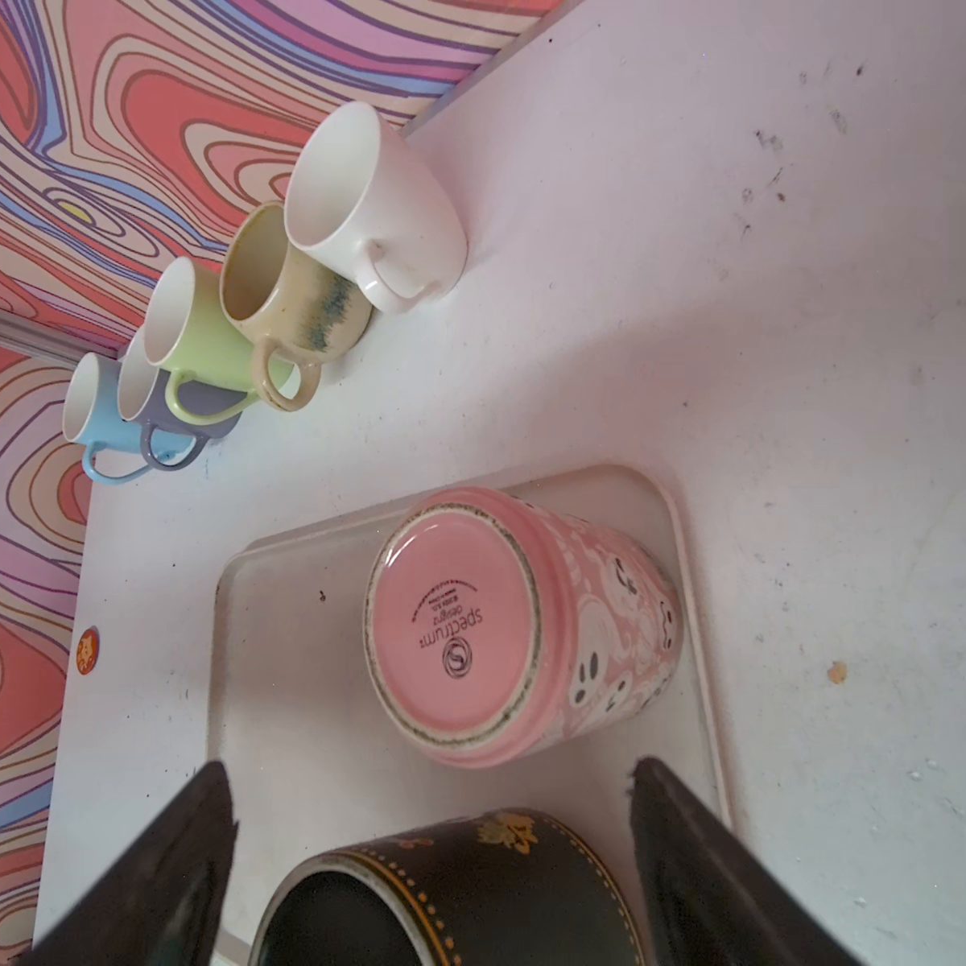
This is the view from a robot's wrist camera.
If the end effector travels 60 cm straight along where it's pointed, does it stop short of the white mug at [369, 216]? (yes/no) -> No
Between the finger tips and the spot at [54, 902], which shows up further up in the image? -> The finger tips
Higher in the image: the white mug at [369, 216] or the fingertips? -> The white mug at [369, 216]
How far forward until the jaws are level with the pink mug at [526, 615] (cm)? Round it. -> 6
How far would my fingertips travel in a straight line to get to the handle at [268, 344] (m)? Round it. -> 0.33
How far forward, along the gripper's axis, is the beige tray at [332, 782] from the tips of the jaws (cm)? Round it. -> 17
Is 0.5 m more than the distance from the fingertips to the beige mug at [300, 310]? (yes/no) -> Yes
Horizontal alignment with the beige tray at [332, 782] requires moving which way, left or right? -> left
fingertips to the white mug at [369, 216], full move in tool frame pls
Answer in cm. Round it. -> left by 2, then up by 8, then forward by 26
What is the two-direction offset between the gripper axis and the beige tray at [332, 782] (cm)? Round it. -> left by 6, then down by 24
